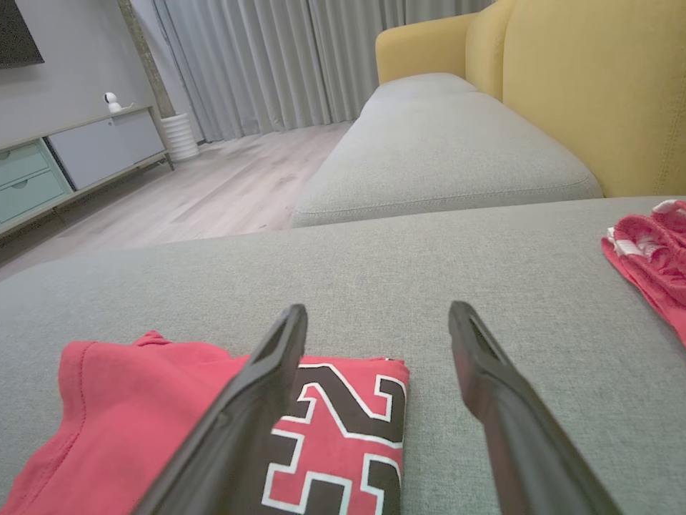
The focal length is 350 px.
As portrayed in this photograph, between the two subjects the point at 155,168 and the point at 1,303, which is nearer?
the point at 1,303

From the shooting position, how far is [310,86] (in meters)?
3.638

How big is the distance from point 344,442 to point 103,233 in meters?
2.197

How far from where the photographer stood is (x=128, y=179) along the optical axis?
3138mm

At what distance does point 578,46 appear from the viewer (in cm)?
67.0

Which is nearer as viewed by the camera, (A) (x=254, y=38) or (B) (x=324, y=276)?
(B) (x=324, y=276)

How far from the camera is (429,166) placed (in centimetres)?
65.0

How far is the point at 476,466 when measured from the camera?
0.161 meters

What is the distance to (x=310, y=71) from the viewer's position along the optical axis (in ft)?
11.696

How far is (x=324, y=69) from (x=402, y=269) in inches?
145.54

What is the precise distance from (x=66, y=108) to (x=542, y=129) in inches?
112.71

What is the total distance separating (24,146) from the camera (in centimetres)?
196.3

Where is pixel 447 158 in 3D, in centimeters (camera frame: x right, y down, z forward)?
(19.6, -18.5, 65.9)

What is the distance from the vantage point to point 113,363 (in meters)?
0.214

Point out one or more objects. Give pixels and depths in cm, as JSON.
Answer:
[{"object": "folded garment", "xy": [150, 429], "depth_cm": 18.1}]

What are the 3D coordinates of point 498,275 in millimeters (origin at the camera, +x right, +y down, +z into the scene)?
(129, 14, 282)

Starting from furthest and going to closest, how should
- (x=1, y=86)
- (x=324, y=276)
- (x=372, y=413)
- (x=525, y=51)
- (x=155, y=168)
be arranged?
1. (x=155, y=168)
2. (x=1, y=86)
3. (x=525, y=51)
4. (x=324, y=276)
5. (x=372, y=413)

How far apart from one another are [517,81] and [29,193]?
7.839ft
